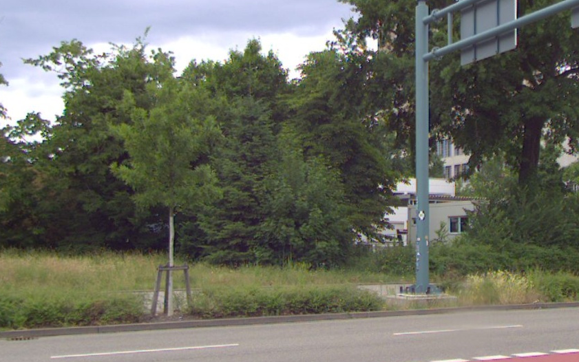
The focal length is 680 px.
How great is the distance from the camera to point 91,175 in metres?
30.7

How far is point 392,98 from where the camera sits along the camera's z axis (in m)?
33.0

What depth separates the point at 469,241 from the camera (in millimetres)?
25544

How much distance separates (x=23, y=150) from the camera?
29.5 m

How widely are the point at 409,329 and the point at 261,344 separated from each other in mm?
3041

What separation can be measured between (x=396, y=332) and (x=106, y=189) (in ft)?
72.7

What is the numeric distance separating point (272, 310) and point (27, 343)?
5535 millimetres

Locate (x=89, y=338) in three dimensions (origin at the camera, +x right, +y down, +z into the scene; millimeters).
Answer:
(-3388, 2567, 11388)

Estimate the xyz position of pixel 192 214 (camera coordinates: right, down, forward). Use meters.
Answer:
(-4.38, 1.48, 30.63)

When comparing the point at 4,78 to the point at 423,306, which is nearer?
the point at 423,306

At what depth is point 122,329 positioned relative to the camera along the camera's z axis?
40.9ft

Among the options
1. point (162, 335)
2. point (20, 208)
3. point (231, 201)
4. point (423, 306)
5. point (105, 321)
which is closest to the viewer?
point (162, 335)

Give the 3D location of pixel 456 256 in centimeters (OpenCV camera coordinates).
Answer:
(606, 265, 2448)

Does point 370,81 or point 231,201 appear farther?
point 370,81

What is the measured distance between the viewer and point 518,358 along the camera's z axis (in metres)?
8.65

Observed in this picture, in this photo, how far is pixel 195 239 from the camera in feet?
86.5

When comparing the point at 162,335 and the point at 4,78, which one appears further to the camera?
the point at 4,78

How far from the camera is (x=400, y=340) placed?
34.7 feet

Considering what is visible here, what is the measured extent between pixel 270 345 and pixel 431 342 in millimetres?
2470

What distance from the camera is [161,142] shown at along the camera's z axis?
1388 centimetres

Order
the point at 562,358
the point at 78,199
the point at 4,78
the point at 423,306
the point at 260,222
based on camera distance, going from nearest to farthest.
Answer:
1. the point at 562,358
2. the point at 423,306
3. the point at 260,222
4. the point at 4,78
5. the point at 78,199

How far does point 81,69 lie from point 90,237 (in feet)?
23.5

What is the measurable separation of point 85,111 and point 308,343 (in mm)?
24436
